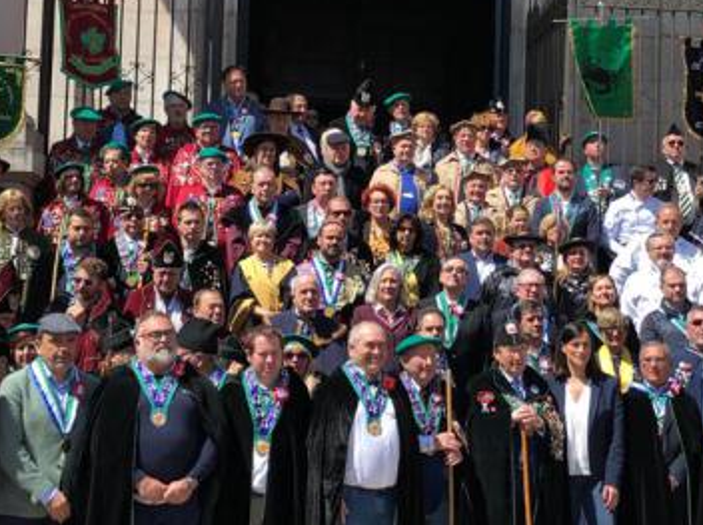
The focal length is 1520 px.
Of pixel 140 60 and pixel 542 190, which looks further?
pixel 140 60

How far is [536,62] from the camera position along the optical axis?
15.8m

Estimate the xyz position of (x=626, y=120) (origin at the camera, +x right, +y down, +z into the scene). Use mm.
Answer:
(2920, -1508, 16004)

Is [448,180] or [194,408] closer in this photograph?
[194,408]

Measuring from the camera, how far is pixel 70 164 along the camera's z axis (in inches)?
431

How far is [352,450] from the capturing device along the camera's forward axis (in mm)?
7866

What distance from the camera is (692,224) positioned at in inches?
486

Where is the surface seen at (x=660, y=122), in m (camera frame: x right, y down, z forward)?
(3.33, -1.51, 16.20)

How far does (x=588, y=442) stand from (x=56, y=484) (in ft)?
9.67

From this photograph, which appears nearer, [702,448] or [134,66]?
[702,448]

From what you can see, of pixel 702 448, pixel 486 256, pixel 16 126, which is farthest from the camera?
pixel 16 126

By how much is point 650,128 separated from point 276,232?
23.0ft

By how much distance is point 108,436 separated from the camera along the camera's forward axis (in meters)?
7.34

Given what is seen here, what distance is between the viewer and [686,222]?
40.8ft

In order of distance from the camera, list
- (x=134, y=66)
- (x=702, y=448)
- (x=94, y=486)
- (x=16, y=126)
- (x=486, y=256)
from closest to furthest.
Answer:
(x=94, y=486)
(x=702, y=448)
(x=486, y=256)
(x=16, y=126)
(x=134, y=66)

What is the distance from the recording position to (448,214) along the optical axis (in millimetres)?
10826

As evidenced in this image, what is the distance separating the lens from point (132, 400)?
7.42 meters

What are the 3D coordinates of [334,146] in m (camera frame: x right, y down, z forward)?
(-0.13, -0.90, 11.83)

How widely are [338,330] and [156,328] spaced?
1863mm

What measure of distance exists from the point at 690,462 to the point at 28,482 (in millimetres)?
3787

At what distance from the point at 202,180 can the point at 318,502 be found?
3914 mm

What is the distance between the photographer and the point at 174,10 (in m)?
16.1

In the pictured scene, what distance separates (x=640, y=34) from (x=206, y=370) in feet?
31.7
